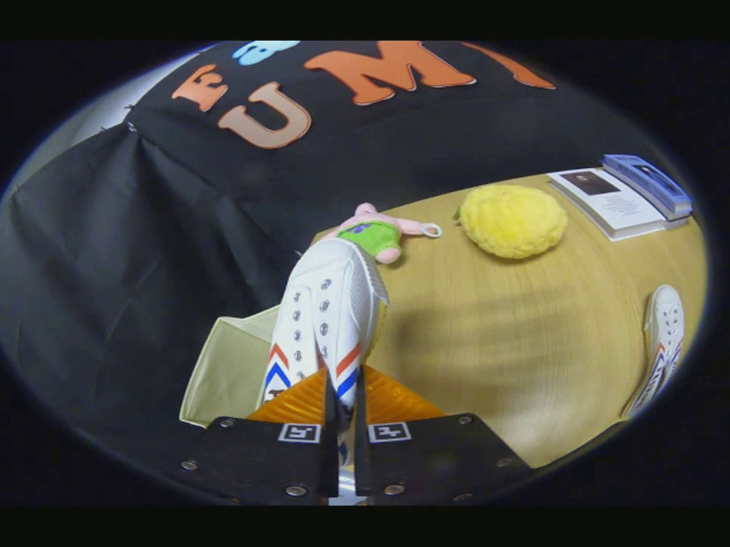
<question>In this picture, how far from the camera is the wooden table at 522,342? Roughly is fine.</question>
<answer>252 millimetres.</answer>
<question>depth from camera for the spot at 418,226
Roughly is fine.</question>
<answer>483 millimetres.</answer>
<question>What's the range from the camera to the spot at 538,346? Roughly is fine.</question>
<answer>234 millimetres.</answer>
<question>Ranking the spot at 287,191 and the spot at 265,146 by distance from the camera, which comes out farther?</question>
<answer>The spot at 287,191.</answer>
<question>Please determine how far apart the wooden table at 522,342 and the spot at 538,346 are. Roughly is fine.</question>
<answer>24 millimetres.</answer>
<question>Determine the distance from the spot at 312,119 to the spot at 418,226. Roughly is fine.</question>
<answer>406 millimetres.</answer>
